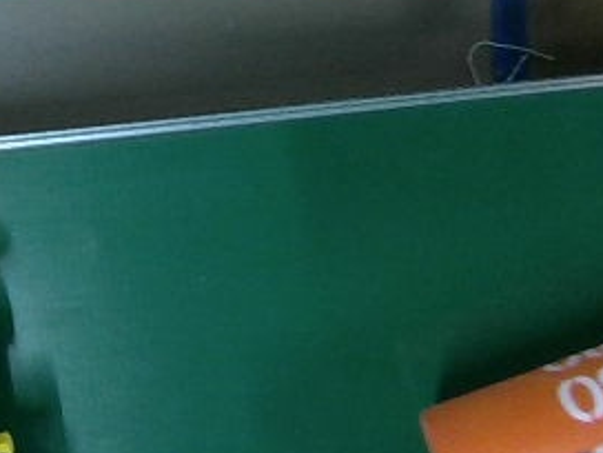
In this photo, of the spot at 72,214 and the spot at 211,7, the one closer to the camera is the spot at 72,214.
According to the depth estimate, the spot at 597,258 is 252 millimeters from the camera.
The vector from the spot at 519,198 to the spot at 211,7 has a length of 111 millimeters.
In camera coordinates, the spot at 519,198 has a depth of 248 millimeters.
